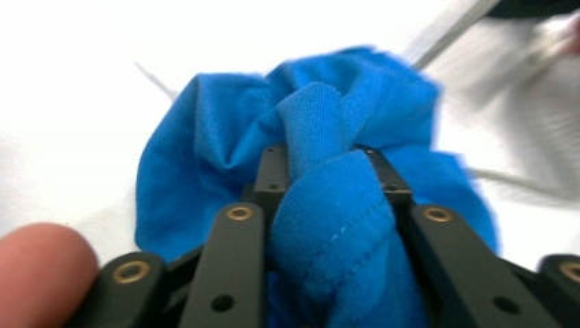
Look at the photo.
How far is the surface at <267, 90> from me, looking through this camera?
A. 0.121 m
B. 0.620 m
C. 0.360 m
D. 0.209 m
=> A.
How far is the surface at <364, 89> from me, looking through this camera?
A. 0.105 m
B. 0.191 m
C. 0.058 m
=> A.
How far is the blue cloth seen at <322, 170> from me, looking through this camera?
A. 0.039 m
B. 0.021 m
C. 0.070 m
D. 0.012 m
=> C.
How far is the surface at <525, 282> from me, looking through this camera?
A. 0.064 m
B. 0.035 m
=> A.
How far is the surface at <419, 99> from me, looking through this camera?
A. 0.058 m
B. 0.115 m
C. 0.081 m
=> B.
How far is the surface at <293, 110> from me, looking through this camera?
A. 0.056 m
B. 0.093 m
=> B.
